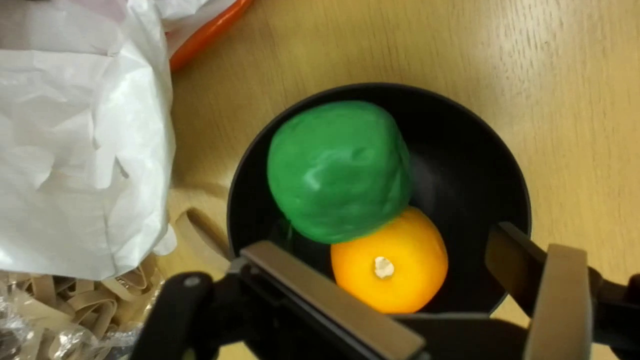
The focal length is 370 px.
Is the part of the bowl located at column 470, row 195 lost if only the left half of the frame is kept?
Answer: Yes
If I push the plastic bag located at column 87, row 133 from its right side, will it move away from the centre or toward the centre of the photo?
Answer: Away from the centre
